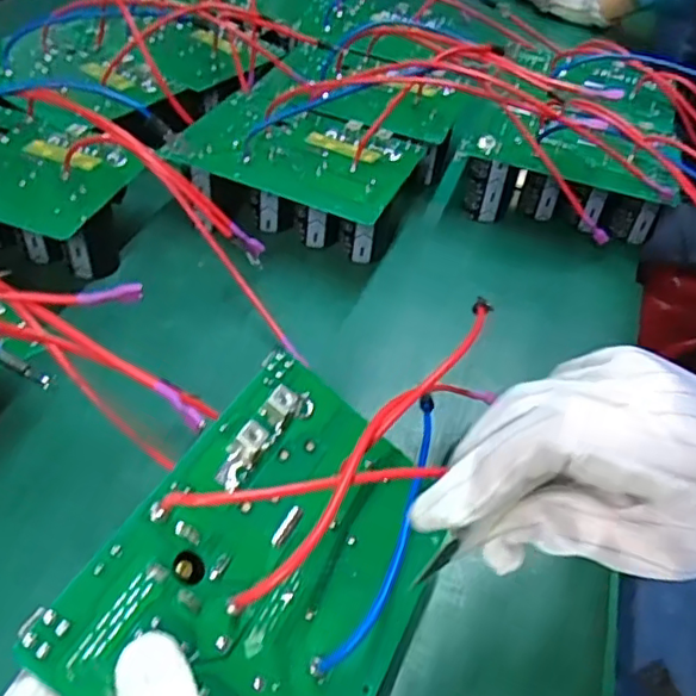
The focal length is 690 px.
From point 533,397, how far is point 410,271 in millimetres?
287

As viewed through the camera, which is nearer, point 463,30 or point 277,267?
point 277,267

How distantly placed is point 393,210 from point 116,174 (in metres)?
0.197

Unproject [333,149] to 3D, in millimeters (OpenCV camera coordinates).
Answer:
(-11, -141, 487)

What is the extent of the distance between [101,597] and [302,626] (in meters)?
0.073

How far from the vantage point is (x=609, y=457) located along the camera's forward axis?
20.3 cm

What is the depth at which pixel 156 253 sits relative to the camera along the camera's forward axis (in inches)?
18.42

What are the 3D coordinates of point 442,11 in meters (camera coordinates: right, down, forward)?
(0.089, -0.315, 0.642)

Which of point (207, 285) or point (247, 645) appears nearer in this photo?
point (247, 645)

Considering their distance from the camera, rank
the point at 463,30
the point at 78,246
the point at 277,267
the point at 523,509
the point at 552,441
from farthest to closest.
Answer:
the point at 463,30 > the point at 277,267 > the point at 78,246 > the point at 523,509 > the point at 552,441

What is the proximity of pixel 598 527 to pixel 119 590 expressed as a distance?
0.522ft

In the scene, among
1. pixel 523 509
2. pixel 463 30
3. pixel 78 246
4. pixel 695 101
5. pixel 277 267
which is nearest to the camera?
pixel 523 509

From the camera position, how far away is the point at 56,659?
205 millimetres

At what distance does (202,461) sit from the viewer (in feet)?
0.866

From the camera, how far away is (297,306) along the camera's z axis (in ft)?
1.514

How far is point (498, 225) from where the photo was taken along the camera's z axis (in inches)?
21.24

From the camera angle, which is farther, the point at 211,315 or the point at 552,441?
the point at 211,315

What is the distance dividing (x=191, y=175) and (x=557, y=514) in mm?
337

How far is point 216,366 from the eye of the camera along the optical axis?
41.7 centimetres

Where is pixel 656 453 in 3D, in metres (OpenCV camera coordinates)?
(0.091, 0.031, 0.203)

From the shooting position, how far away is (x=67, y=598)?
0.216 m

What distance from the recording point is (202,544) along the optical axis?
0.809ft

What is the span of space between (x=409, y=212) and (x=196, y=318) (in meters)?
0.187
